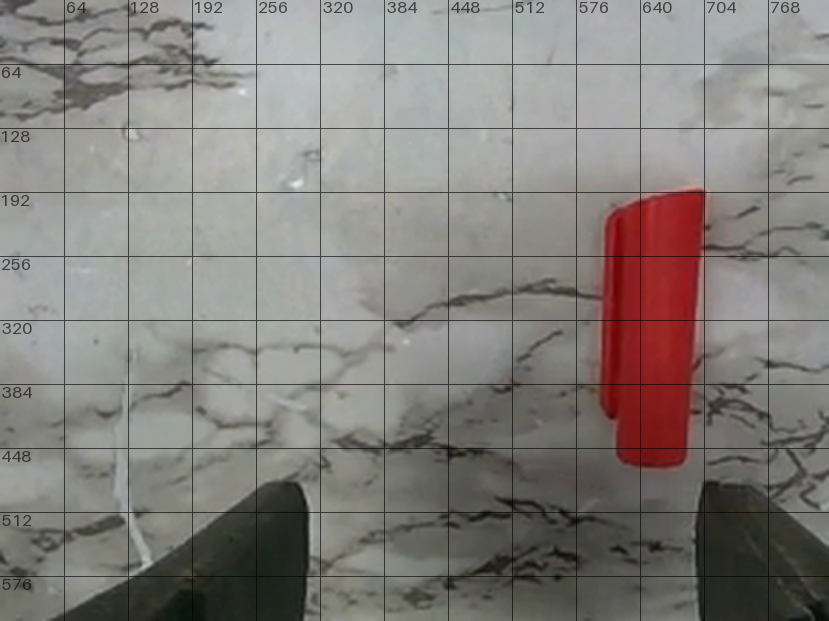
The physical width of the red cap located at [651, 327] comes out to 0.015 metres.
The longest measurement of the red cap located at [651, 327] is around 0.041 metres.
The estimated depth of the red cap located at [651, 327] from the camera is 0.166 metres.
